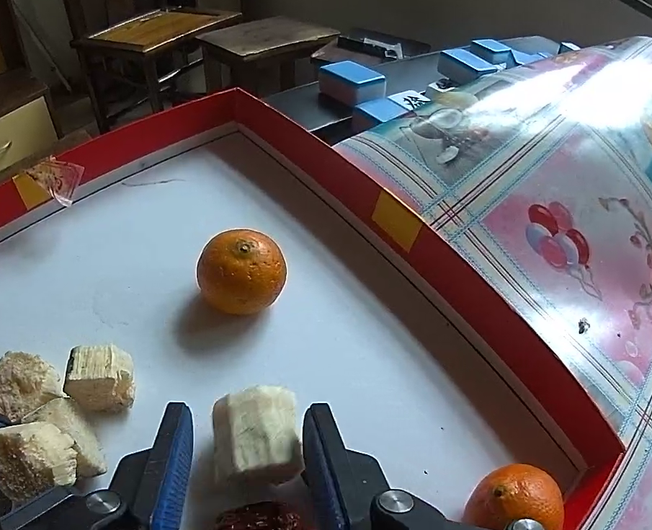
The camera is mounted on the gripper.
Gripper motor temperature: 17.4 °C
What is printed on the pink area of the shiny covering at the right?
It has a printed bunch of red, pink and pale blue balloons on it.
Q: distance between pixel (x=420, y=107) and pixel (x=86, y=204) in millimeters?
214 millimeters
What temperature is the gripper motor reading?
17.4 °C
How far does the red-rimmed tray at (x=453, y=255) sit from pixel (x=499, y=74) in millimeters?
209 millimeters
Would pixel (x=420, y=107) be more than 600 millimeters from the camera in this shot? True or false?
false
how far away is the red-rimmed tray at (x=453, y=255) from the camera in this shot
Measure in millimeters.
175 millimeters
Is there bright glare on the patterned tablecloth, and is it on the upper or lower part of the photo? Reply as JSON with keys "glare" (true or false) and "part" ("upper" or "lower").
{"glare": true, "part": "upper"}
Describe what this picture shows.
A gripper with two dark jaws reaches over a white-bottomed tray with red walls holding two orange fruits, some pale chunks and a dark red wrinkled item, with a patterned table covering and wooden stools beyond.
